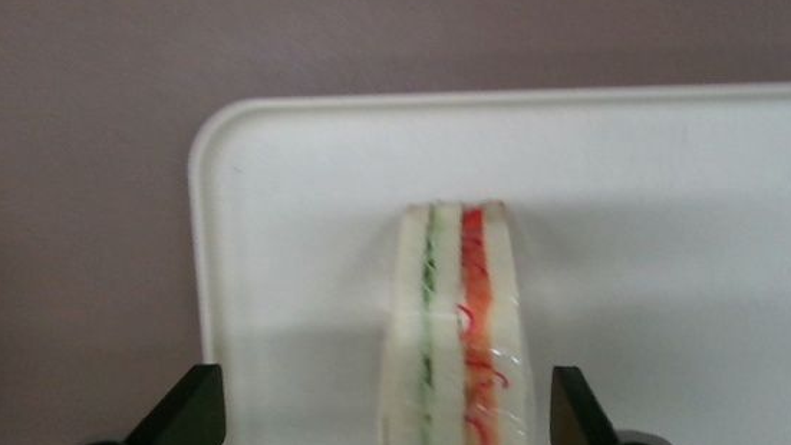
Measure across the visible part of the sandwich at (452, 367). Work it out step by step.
True size ≈ 4.9 cm
Edge pixels: (381, 367), (529, 367)
Size in pixels = 529 − 381 = 148 px
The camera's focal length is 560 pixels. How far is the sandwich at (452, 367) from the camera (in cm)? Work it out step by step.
Distance = focal length × true size / size in pixels = 560 × 4.9 / 148 = 18.5 cm
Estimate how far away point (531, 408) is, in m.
0.273
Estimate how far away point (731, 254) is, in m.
0.270
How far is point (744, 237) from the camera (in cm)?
27.0
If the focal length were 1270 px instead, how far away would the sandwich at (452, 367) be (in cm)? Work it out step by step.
Distance = focal length × true size / size in pixels = 1270 × 4.9 / 148 = 42.0 cm
